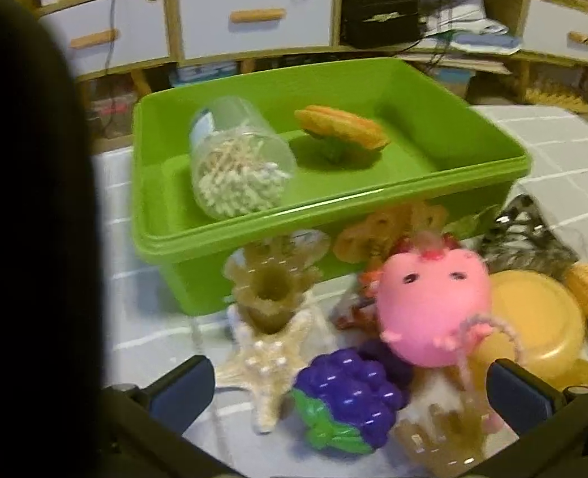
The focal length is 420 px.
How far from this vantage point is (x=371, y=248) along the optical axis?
0.823ft

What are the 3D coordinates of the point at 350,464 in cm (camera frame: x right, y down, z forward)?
(2.4, 10.4, 17.4)

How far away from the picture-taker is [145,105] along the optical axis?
0.330m

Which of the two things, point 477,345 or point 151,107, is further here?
point 151,107

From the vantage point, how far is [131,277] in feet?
0.881

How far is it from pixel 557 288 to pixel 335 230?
0.125 meters

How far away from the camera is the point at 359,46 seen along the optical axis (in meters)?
0.952

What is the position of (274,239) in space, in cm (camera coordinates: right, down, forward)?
(-1.0, 0.0, 21.5)

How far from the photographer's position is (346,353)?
176 mm

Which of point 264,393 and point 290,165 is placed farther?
point 290,165

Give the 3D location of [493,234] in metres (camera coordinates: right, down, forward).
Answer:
(0.130, -0.004, 0.255)

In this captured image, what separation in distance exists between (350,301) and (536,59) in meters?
1.191

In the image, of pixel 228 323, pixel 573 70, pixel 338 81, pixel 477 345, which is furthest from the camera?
pixel 573 70

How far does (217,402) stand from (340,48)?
3.156 feet

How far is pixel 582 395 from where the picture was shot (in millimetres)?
80

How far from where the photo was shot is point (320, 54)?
1.030 metres

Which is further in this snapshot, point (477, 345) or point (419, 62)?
point (419, 62)

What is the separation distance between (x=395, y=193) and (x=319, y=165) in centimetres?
14.2

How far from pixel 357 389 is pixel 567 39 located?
4.310ft

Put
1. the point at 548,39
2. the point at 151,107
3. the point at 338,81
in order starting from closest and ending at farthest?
the point at 151,107
the point at 338,81
the point at 548,39

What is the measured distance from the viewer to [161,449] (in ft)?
0.234

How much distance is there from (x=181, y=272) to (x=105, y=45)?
901 millimetres

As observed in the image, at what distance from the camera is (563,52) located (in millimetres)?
1003
